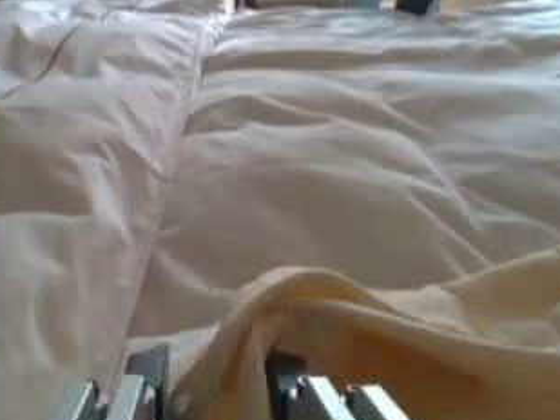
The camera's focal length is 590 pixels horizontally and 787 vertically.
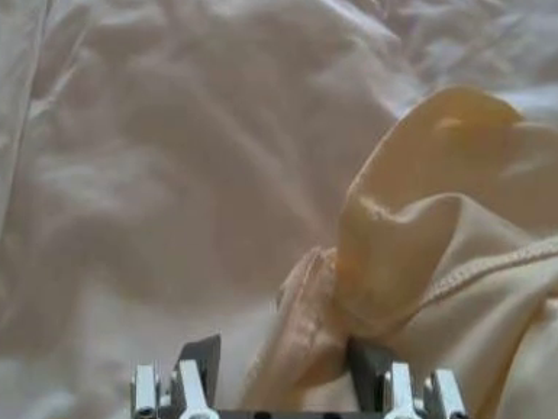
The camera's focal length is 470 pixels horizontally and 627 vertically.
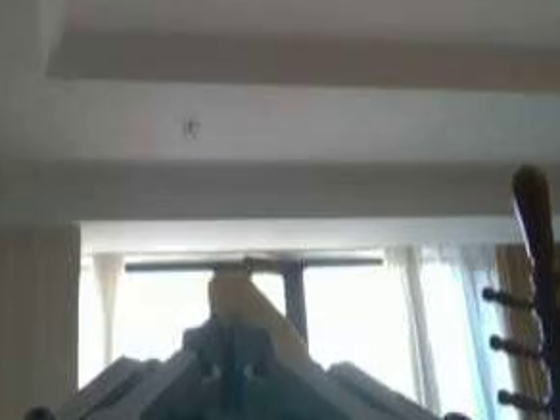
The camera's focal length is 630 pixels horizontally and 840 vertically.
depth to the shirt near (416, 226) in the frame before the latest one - 0.217 m
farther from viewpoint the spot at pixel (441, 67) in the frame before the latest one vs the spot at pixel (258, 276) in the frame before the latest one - The spot at pixel (441, 67) in the frame before the latest one
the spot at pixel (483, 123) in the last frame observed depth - 3.647 m
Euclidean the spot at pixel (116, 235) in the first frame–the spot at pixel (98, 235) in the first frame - 0.022 m
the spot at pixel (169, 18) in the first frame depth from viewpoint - 1.011 m
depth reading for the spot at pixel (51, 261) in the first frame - 0.341 m
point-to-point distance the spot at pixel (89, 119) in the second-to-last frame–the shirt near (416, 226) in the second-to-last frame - 0.214 m
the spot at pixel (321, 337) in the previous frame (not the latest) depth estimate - 0.215 m
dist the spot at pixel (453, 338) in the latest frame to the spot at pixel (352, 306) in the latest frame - 0.813 m
